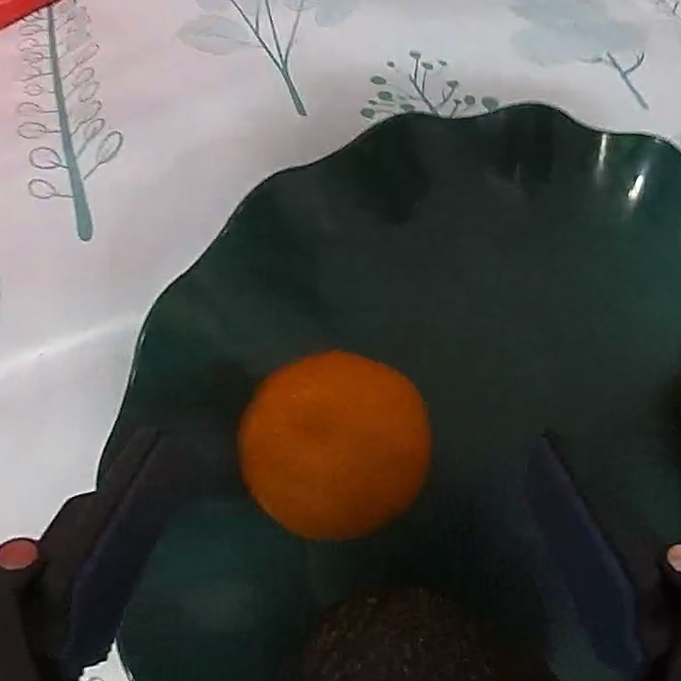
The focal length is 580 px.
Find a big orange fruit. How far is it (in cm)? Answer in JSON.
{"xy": [335, 435], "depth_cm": 12.5}
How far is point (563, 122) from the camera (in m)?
0.178
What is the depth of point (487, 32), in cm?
22.9
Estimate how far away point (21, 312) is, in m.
0.179
